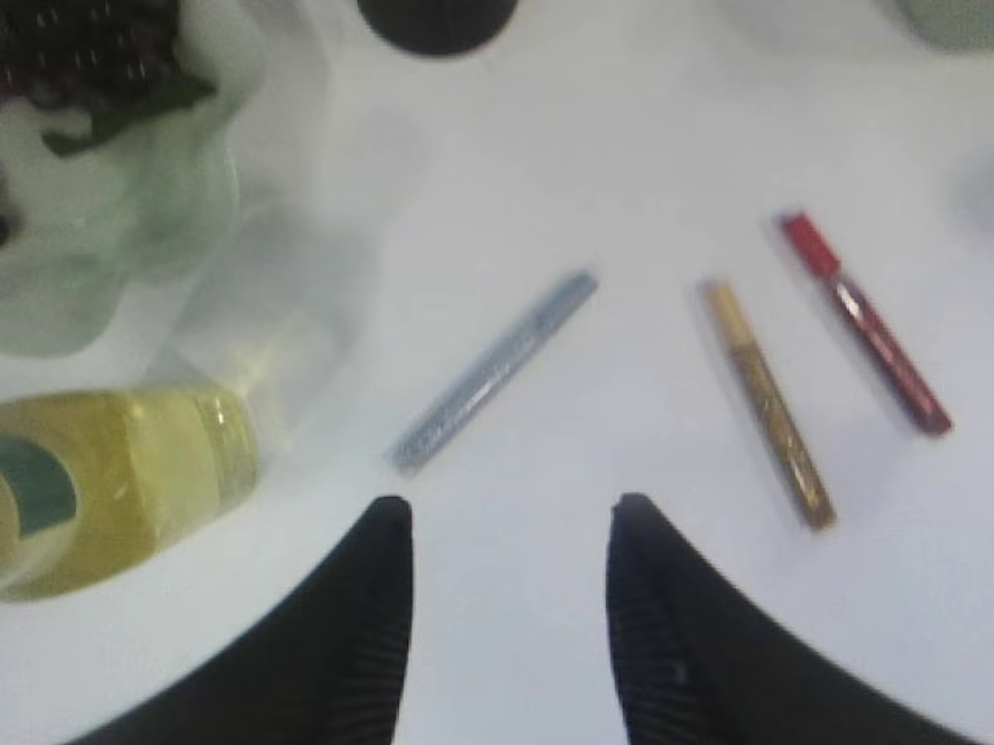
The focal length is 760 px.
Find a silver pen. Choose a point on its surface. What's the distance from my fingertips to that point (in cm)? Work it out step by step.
Where the fingertips would meet: pixel (512, 547), depth ≈ 12.0 cm
Silver pen: pixel (494, 371), depth ≈ 35.5 cm
Forward = object depth - fingertip depth = 35.5 - 12.0 = 23.5 cm
Right of the fingertips ≈ -0.4 cm
Down from the fingertips ≈ -2.0 cm
Distance = √(forward² + right² + down²) = √(23.5² + (-0.4)² + (-2.0)²) = 23.6 cm
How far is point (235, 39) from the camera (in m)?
0.315
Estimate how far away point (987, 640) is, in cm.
36.8
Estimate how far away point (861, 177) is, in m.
0.377
